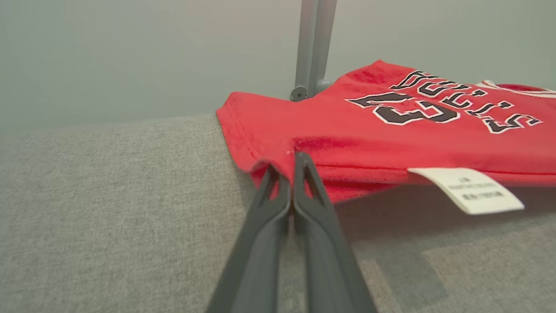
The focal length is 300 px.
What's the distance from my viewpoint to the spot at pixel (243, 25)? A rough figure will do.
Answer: The depth is 469 millimeters.
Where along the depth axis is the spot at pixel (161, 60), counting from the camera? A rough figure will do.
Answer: Its depth is about 469 millimeters.
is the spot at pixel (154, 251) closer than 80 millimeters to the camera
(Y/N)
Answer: N
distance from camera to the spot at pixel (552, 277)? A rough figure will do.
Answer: 138 millimeters, roughly.
